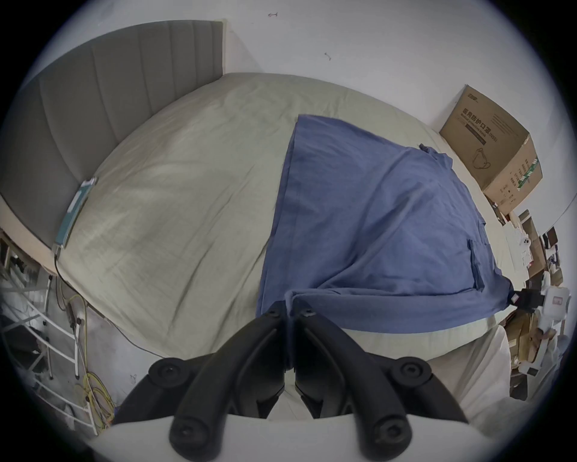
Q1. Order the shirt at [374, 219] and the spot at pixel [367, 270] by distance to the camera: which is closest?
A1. Checking the shirt at [374, 219] against the spot at pixel [367, 270], the one with less depth is the spot at pixel [367, 270].

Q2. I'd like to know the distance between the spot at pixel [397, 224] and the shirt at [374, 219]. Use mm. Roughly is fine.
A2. The spot at pixel [397, 224] and the shirt at [374, 219] are 38 mm apart.

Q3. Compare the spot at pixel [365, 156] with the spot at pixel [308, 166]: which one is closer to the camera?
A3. In this photo, of the spot at pixel [365, 156] and the spot at pixel [308, 166], the one closer to the camera is the spot at pixel [308, 166].

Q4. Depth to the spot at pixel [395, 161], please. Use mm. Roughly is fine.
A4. Seen from the camera, the spot at pixel [395, 161] lies at a depth of 312 mm.

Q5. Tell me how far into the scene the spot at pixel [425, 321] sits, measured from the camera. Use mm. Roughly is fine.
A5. The distance from the camera to the spot at pixel [425, 321] is 150 mm.

